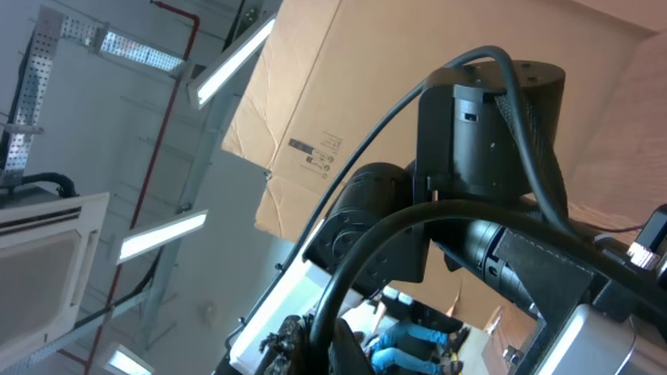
measured depth of pixel [290, 77]: 1037 millimeters
pixel [483, 106] camera range: 191 millimeters
sensor-to-pixel [143, 121] distance: 3591 millimeters
